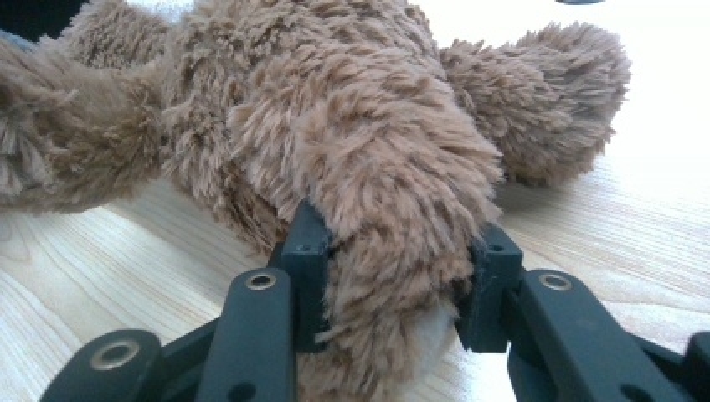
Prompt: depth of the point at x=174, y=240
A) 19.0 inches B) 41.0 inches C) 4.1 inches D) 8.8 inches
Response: D

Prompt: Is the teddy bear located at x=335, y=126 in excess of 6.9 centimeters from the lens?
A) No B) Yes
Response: B

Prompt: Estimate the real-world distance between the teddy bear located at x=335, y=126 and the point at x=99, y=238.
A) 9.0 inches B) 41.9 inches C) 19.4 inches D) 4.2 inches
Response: A

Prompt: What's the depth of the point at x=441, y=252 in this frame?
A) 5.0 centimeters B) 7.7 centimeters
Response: B

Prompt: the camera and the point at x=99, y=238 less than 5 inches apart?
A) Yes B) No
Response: B

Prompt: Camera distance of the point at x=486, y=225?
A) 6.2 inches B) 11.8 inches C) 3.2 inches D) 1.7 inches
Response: C

